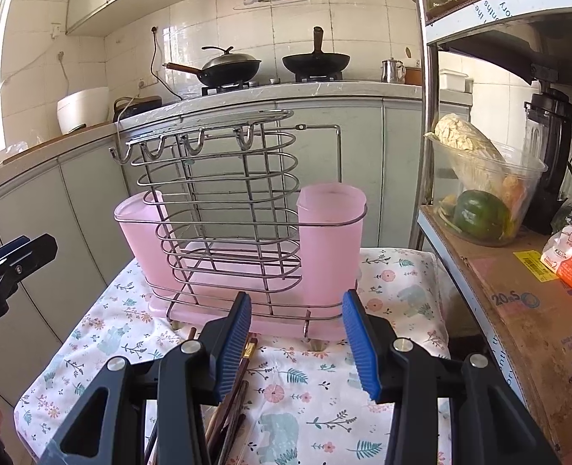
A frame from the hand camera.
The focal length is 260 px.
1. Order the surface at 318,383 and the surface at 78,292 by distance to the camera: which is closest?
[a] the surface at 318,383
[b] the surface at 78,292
[a]
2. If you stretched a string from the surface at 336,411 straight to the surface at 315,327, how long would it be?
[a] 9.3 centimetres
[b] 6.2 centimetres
[a]
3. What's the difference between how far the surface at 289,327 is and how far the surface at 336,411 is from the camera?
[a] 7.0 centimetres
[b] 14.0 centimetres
[a]
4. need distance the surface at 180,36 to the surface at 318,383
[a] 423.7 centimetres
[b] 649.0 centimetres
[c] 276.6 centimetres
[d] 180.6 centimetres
[d]
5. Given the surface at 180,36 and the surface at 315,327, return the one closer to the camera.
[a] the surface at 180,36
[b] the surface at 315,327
[b]
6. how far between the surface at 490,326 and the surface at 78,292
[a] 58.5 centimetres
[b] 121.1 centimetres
[b]
